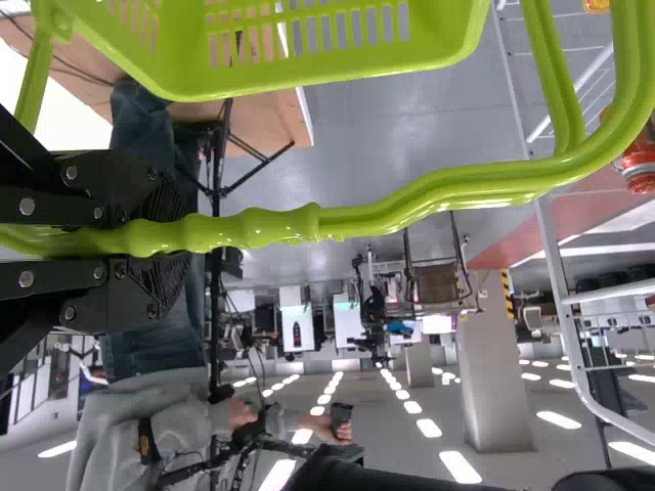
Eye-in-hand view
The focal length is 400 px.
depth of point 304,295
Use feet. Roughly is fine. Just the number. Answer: 20
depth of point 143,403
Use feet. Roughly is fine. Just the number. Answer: 3
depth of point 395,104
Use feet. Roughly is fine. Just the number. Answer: 6
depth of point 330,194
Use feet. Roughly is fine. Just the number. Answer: 9
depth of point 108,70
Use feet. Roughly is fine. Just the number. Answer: 4
